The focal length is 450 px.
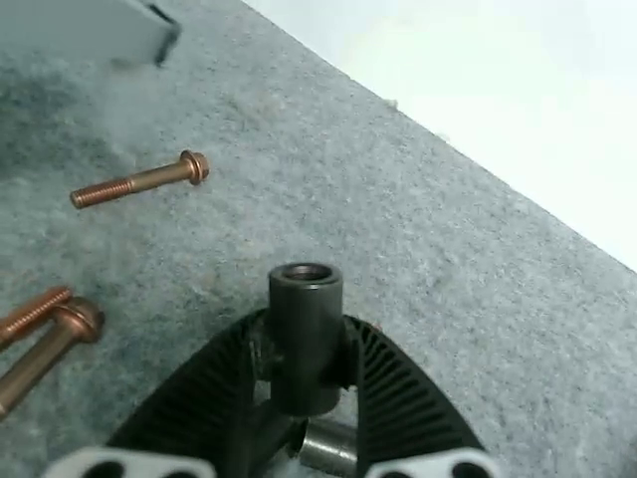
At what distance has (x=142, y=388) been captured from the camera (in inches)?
6.76

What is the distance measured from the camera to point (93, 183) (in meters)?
0.237

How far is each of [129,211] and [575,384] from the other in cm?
26.6

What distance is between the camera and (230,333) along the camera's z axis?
0.114 m

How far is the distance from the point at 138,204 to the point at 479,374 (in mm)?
202

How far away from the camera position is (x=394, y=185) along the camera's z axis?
34.8cm

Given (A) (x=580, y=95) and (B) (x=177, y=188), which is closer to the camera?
(B) (x=177, y=188)

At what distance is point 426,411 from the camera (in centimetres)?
8.9

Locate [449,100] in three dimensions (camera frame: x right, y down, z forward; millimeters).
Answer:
(114, -133, 429)

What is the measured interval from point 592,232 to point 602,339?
0.129 m

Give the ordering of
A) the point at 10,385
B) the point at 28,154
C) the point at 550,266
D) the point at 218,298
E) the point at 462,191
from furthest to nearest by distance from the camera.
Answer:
the point at 462,191
the point at 550,266
the point at 28,154
the point at 218,298
the point at 10,385

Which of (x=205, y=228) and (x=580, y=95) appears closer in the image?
(x=205, y=228)

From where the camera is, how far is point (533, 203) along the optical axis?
1.352 ft

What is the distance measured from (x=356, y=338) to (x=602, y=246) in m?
0.365

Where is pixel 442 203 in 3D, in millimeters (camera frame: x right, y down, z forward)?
(89, -28, 354)

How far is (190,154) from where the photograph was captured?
0.257 meters

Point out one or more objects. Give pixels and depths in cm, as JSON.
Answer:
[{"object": "sleeve", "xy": [306, 293], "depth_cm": 10.9}]

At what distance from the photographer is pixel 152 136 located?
0.283 m
